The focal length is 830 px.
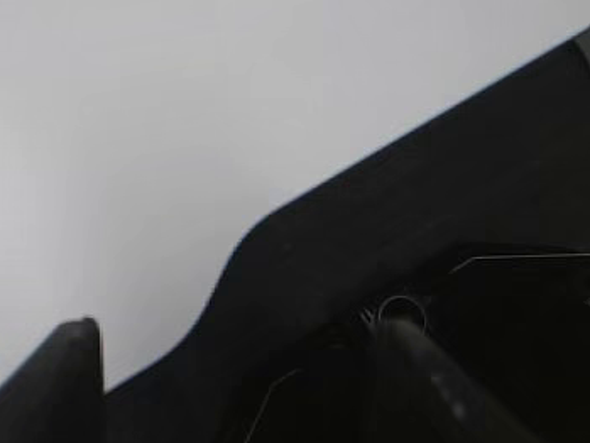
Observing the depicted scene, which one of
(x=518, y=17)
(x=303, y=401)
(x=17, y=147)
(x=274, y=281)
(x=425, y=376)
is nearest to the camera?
(x=425, y=376)

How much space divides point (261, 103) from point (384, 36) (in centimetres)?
5.7

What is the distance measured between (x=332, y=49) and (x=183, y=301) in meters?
0.112

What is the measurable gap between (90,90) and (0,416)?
22.9cm

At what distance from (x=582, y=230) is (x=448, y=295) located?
0.746 feet

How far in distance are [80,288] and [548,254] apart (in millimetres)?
805

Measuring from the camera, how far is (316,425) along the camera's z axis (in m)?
0.873

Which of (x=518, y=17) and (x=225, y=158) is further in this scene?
(x=518, y=17)

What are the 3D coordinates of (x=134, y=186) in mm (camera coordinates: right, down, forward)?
(-58, -12, 299)

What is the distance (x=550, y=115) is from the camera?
1086 millimetres

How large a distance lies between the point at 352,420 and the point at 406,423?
77.9 cm

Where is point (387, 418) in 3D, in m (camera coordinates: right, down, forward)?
(0.012, 0.025, 0.110)

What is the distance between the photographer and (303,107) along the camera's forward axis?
0.315 m

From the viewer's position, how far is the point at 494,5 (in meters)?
0.335

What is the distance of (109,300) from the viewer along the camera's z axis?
0.292 meters

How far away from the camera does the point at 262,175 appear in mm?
308

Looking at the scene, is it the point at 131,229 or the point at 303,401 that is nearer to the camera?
the point at 131,229

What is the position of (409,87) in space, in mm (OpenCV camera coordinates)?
(44, -52, 324)

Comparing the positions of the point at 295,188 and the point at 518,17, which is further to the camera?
the point at 518,17

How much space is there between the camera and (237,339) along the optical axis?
96.3 centimetres

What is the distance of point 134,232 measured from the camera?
0.297 m

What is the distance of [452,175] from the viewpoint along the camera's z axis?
104.8 centimetres

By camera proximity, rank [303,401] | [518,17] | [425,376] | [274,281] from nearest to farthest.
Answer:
[425,376] → [518,17] → [303,401] → [274,281]
